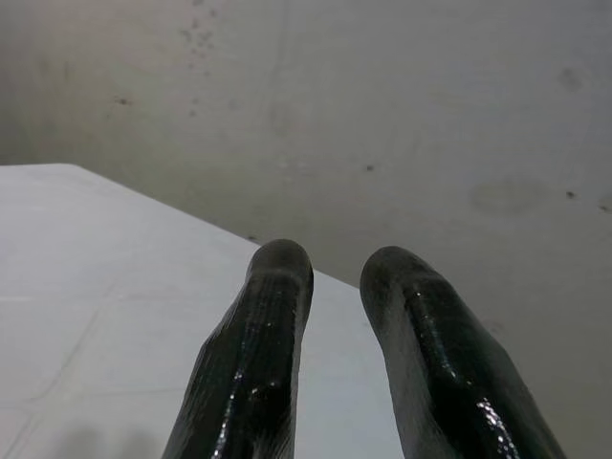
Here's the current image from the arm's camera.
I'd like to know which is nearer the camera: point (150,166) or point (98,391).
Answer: Point (98,391)
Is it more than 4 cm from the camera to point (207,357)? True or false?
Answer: True
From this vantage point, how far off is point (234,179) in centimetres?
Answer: 77.1 cm
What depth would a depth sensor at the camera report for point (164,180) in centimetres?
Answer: 82.4 cm
